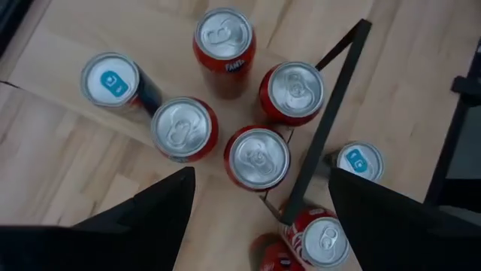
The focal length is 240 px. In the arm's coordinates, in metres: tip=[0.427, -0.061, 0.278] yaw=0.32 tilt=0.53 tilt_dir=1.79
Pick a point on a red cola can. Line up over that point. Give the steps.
Red cola can: at (256, 151)
Spot straight below the gripper: (247, 181)
Gap right in the image ≈ 0.009 m
Gap up in the image ≈ 0.027 m
Image right, in the arm's axes = (cos(yaw), sin(yaw)) = (cos(0.32), sin(0.32)) = (0.949, 0.315)
Image up, in the arm's axes = (-sin(yaw), cos(yaw)) = (-0.315, 0.949)
Move = gap right × image right + gap up × image up = 0.009 × (0.949, 0.315) + 0.027 × (-0.315, 0.949) = (0.000, 0.028) m
Goal = tip + move = (0.427, -0.061) + (0.000, 0.028) = (0.427, -0.033) m
Distance to move = √(0.000² + 0.028²) = 0.028 m
Lined up before the move (within 0.02 m)? 0.028 ≥ 0.02, so no
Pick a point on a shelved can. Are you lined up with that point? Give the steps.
Shelved can: at (224, 35)
Spot straight below the gripper: (247, 181)
Gap right in the image ≈ -0.021 m
Gap up in the image ≈ 0.137 m
Image right, in the arm's axes = (cos(yaw), sin(yaw)) = (cos(0.32), sin(0.32)) = (0.949, 0.315)
Image up, in the arm's axes = (-sin(yaw), cos(yaw)) = (-0.315, 0.949)
Move = gap right × image right + gap up × image up = -0.021 × (0.949, 0.315) + 0.137 × (-0.315, 0.949) = (-0.063, 0.123) m
Goal = tip + move = (0.427, -0.061) + (-0.063, 0.123) = (0.364, 0.062) m
Distance to move = √((-0.063)² + 0.123²) = 0.138 m
Lined up (within 0.02 m)? 0.138 ≥ 0.02, so no
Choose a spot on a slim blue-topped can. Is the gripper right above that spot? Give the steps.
Slim blue-topped can: at (117, 86)
Spot straight below the gripper: (247, 181)
Gap right in the image ≈ -0.114 m
Gap up in the image ≈ 0.081 m
Image right, in the arm's axes = (cos(yaw), sin(yaw)) = (cos(0.32), sin(0.32)) = (0.949, 0.315)
Image up, in the arm's axes = (-sin(yaw), cos(yaw)) = (-0.315, 0.949)
Move = gap right × image right + gap up × image up = -0.114 × (0.949, 0.315) + 0.081 × (-0.315, 0.949) = (-0.134, 0.041) m
Goal = tip + move = (0.427, -0.061) + (-0.134, 0.041) = (0.293, -0.020) m
Distance to move = √((-0.134)² + 0.041²) = 0.140 m
Lined up (within 0.02 m)? 0.140 ≥ 0.02, so no
